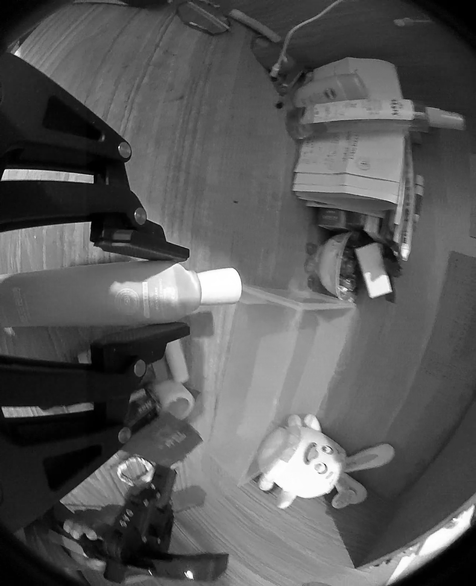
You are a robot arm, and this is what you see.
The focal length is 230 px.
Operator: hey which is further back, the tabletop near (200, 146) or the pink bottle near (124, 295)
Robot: The tabletop
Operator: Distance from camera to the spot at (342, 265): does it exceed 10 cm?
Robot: Yes
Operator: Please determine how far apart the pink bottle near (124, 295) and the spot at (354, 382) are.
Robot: Roughly 42.7 cm
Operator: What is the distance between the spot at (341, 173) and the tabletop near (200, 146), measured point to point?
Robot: Roughly 15.3 cm
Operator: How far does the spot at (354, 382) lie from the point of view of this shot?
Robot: Roughly 36.9 cm
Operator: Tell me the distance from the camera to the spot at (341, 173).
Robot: Roughly 20.5 cm
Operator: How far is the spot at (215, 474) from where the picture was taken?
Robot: Roughly 30.6 cm
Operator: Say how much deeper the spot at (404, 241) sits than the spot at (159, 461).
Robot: Roughly 5.0 cm
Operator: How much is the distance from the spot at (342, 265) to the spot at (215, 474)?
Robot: Roughly 40.8 cm
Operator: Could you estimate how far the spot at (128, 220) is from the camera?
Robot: Roughly 7.2 cm
